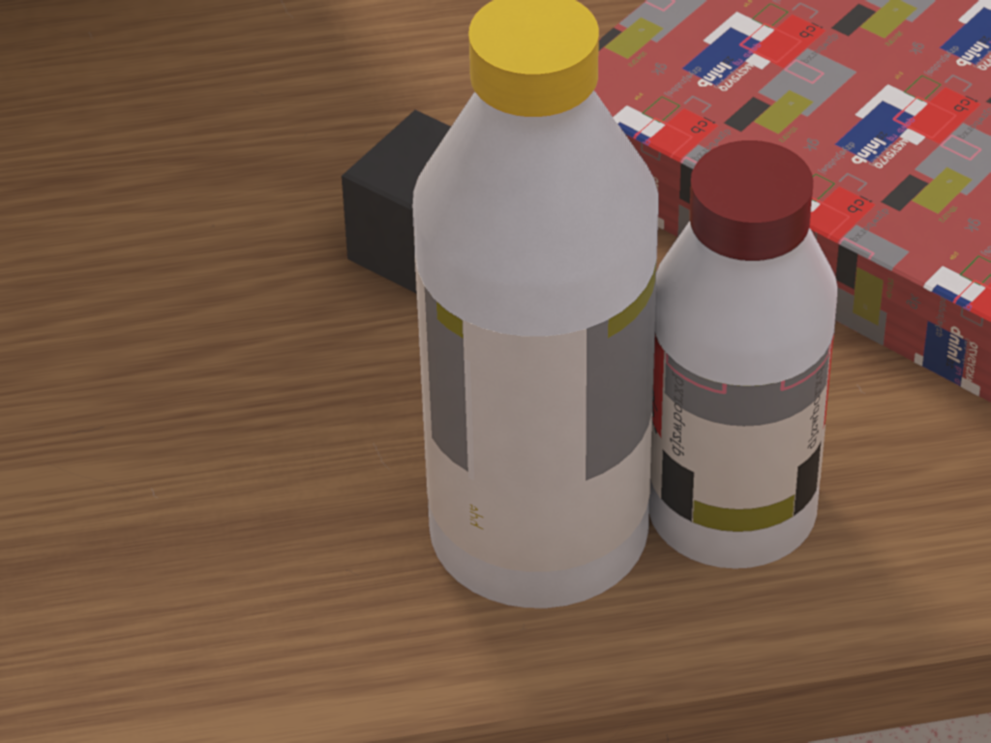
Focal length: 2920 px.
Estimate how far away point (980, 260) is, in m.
0.822
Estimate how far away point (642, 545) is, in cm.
78.9
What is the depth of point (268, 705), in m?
0.757
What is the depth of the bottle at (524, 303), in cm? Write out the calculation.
True span ≈ 5.9 cm
Edge pixels: (417, 303), (654, 303)
Span in the image = 654 − 417 = 237 px
Depth = focal length × true span ÷ span in the image = 2920 × 5.9 ÷ 237 = 72.7 cm
